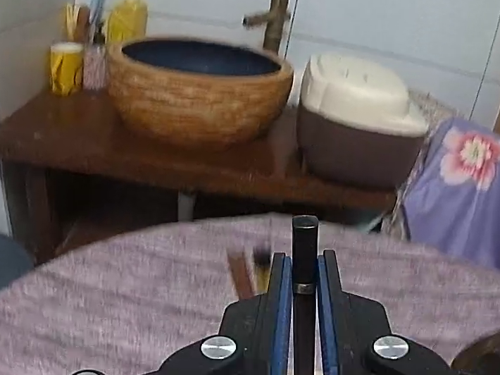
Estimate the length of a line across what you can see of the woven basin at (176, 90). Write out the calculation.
True size ≈ 33.6 cm
Edge pixels: (108, 82), (285, 104)
Size in pixels = sqrt((285 - 108)^2 + (104 - 82)^2) = 178 px
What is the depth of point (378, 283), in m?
0.521
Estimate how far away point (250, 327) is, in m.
0.087
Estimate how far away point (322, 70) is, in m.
0.739
